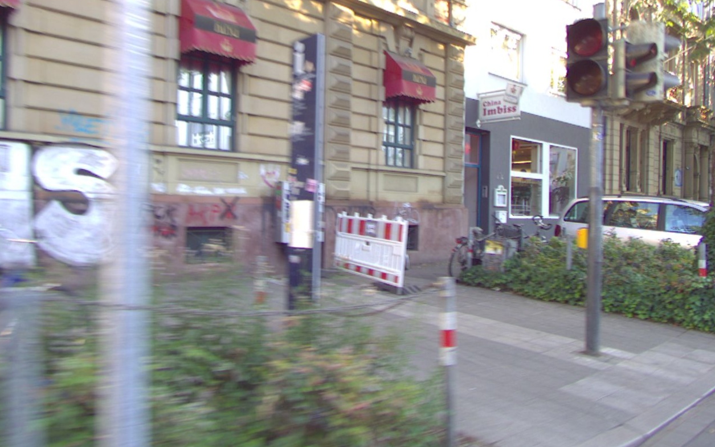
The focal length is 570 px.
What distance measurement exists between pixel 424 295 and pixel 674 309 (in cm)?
310

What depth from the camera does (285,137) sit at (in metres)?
9.98

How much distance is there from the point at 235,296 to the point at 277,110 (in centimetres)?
363

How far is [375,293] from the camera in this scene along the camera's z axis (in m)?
8.37

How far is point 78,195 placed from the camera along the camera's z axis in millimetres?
7328

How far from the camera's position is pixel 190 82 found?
8.63 m

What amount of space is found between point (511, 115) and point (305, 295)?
839 centimetres

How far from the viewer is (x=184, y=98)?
8579 mm

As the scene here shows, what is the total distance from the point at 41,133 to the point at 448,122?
9.00 metres

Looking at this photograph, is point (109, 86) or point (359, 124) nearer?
point (109, 86)

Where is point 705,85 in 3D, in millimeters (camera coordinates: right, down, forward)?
(15741, -6088, 27478)

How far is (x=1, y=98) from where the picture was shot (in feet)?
22.1

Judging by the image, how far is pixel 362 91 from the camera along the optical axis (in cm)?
1135

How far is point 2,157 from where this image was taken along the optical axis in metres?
6.68

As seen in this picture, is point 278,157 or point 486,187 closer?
point 278,157

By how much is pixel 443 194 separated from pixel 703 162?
19894 millimetres

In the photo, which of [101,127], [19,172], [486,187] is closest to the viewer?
[19,172]

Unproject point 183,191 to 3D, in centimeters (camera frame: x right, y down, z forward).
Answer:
(-268, -47, 846)

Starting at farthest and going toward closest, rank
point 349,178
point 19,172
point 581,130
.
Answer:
point 581,130 > point 349,178 > point 19,172

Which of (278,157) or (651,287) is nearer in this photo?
(651,287)

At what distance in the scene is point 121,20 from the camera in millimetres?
2109

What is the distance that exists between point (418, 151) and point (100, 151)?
711 centimetres

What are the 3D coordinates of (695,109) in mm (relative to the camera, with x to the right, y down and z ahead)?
(14472, -4779, 26017)
